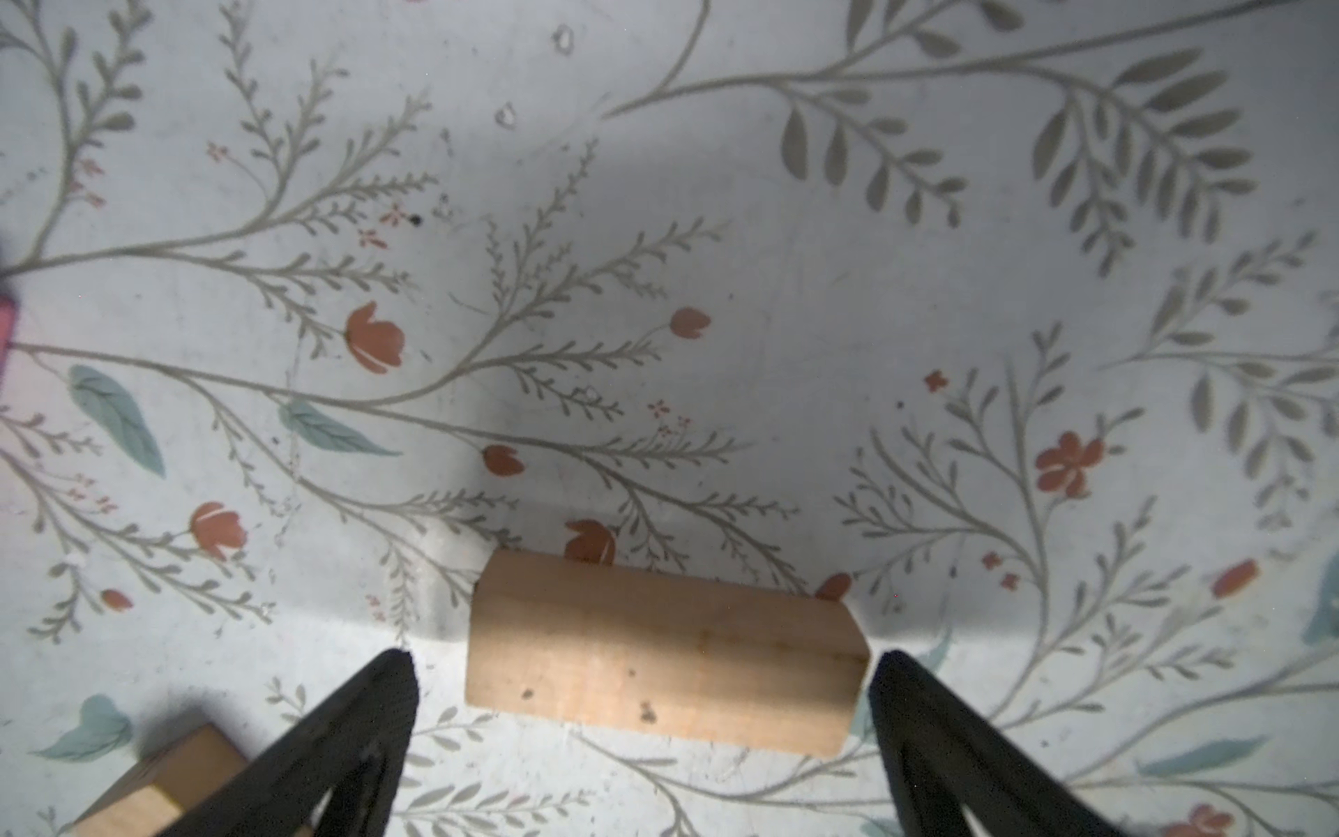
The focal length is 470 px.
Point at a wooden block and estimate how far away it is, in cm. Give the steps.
Pixel: (611, 646)
Edge pixels: (471, 624), (860, 684)
Apparent size = sqrt((860 - 471)^2 + (684 - 624)^2) = 394 px
Real size ≈ 7.4 cm
Distance from the camera = focal length * real size / apparent size = 470 * 7.4 / 394 = 8.8 cm
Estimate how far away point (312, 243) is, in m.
0.083
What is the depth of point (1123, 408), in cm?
9.0
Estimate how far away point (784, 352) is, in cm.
8.8
